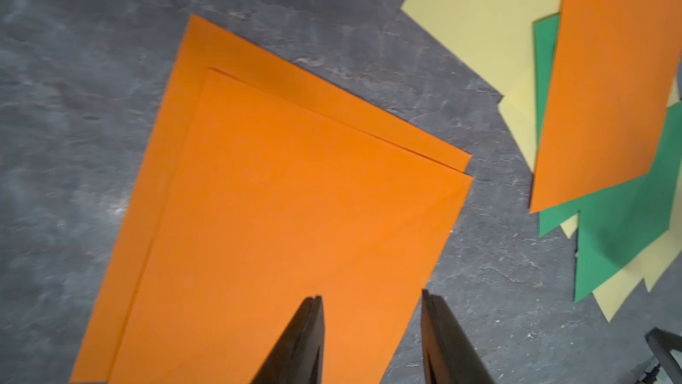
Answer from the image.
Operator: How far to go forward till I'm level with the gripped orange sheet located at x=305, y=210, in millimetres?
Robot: 81mm.
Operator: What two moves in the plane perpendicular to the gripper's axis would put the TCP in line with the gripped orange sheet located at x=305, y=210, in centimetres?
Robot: 3.8cm left / 2.1cm down.
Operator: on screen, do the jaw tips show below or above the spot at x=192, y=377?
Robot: Above.
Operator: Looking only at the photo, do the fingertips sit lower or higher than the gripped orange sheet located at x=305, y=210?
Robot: Lower.
